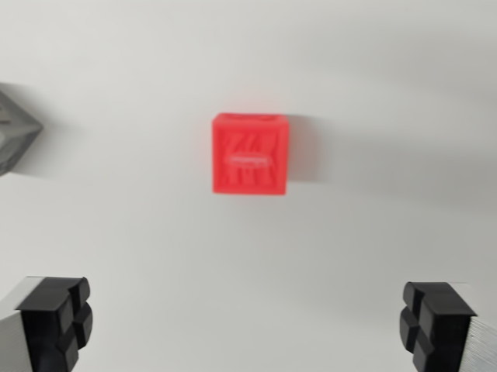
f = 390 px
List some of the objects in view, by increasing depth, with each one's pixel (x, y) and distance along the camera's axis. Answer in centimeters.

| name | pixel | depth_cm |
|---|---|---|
| red cube | [250, 151] | 27.9 |
| gray cube | [19, 129] | 29.9 |

